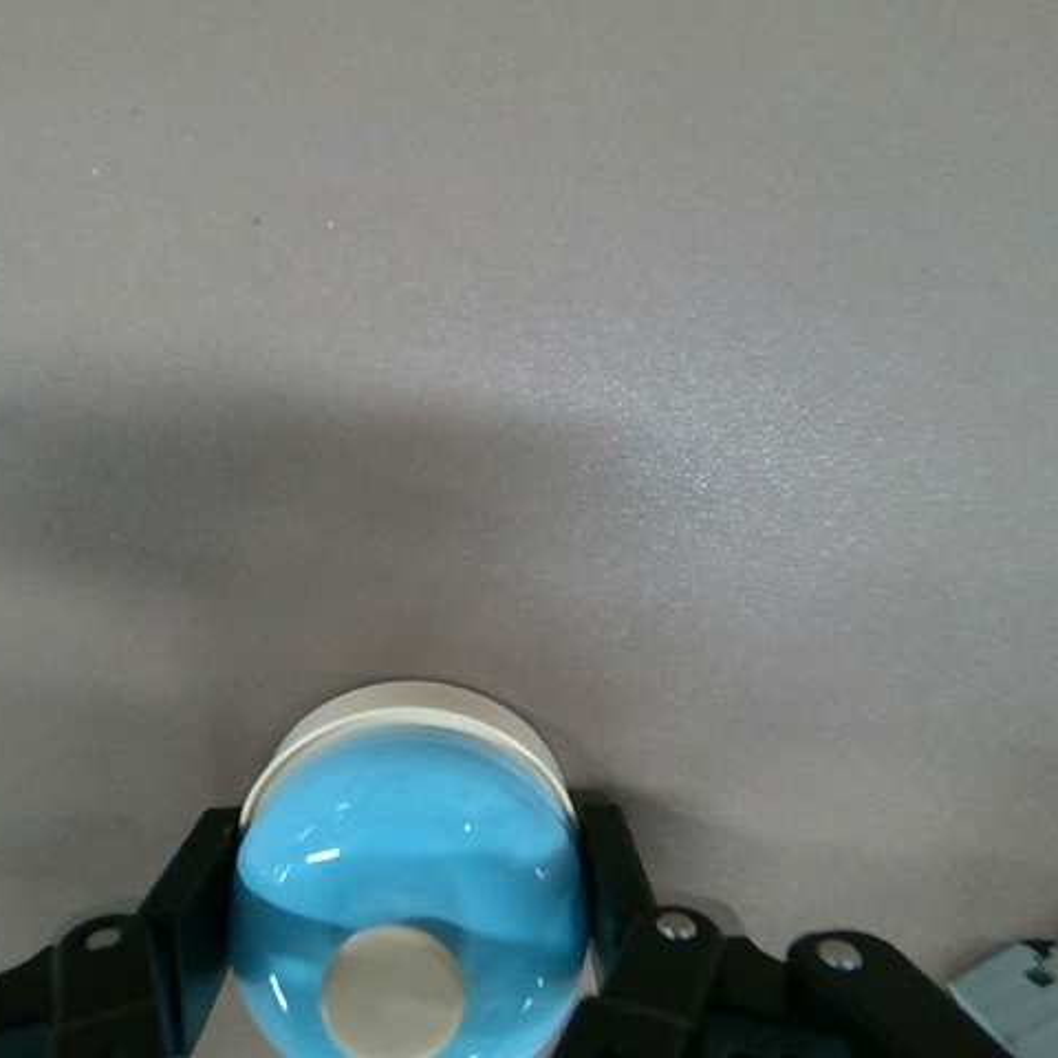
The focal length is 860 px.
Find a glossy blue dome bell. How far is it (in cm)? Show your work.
Location: (408, 893)
Edges: (236, 869), (583, 869)
Apparent size = 583 - 236 = 347 px
Actual size ≈ 5.3 cm
Depth = focal length × actual size / apparent size = 860 × 5.3 / 347 = 13.1 cm
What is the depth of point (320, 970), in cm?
12.1
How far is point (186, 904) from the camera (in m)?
0.123
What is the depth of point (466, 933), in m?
0.121
